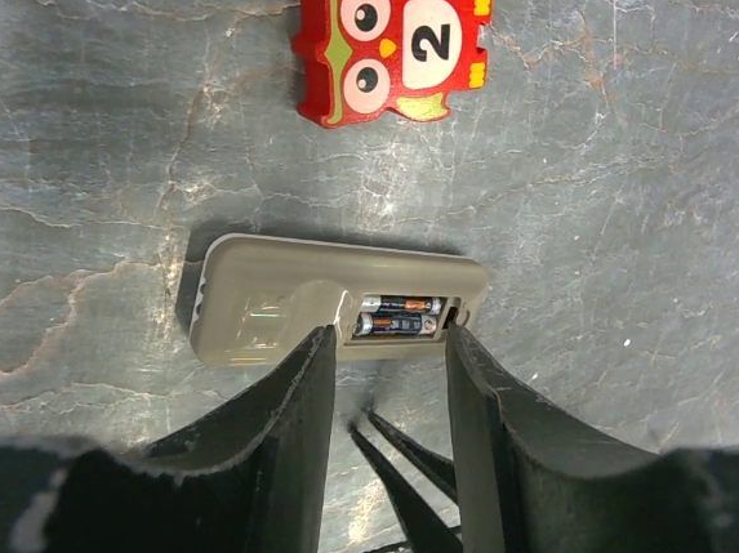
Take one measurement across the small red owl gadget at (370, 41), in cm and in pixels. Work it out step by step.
Actual size ≈ 6.5 cm
Opposite edges: (293, 46), (477, 35)
Size in pixels = √((477 - 293)² + (46 - 35)²) = 184 px
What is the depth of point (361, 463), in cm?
29.8
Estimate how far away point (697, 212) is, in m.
0.385
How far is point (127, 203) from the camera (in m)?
0.174
